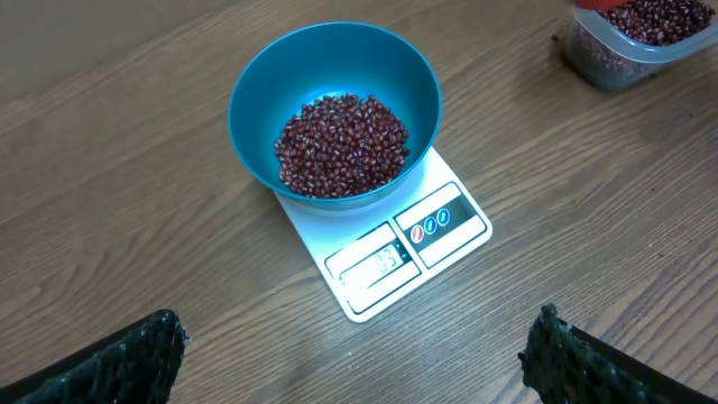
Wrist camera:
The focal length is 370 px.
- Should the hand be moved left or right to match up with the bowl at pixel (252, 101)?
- Left
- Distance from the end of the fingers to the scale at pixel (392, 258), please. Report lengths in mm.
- 229 mm
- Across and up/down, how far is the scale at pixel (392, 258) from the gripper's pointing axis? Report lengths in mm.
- 28 mm to the right and 114 mm down
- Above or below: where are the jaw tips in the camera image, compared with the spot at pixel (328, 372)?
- Above
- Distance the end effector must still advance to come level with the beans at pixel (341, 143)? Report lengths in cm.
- 24.8 cm
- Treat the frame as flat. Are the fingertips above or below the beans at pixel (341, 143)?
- Below
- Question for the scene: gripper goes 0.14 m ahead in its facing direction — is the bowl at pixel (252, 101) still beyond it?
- Yes
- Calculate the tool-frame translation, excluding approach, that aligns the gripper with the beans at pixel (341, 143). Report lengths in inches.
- 0.7 in to the left and 1.0 in down
